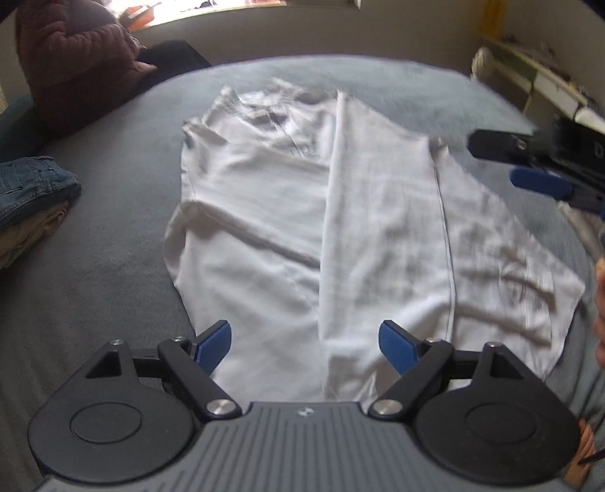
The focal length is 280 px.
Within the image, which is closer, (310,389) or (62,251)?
(310,389)

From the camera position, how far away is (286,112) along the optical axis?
0.445 metres

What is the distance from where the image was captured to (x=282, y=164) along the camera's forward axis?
362 millimetres

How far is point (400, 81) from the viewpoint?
0.588 meters

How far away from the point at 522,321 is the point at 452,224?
14.5 centimetres

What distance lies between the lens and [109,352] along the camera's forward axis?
7.9 centimetres

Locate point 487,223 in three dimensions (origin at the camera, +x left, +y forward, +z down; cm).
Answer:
(-24.4, 31.6, -4.9)

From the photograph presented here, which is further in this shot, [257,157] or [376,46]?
[376,46]

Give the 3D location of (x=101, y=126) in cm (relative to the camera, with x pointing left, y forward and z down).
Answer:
(49.1, 50.0, -32.4)

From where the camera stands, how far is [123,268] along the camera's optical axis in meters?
0.274

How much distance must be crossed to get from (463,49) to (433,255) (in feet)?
5.610

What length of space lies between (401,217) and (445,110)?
0.402 meters

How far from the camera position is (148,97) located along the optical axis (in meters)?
0.565

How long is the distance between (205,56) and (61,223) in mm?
1277

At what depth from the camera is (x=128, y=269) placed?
273 mm

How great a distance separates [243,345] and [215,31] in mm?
1509

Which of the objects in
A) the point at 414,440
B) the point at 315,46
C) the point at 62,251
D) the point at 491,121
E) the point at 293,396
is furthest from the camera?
the point at 315,46

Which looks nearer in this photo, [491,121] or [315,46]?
[491,121]

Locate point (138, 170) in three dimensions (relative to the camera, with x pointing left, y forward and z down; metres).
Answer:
(0.257, 0.374, -0.141)

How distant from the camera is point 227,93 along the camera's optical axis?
460mm

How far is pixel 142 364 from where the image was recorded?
0.084m

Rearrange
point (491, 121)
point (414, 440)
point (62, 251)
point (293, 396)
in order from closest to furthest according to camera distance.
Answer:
1. point (414, 440)
2. point (293, 396)
3. point (62, 251)
4. point (491, 121)

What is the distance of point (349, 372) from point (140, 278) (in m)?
0.230
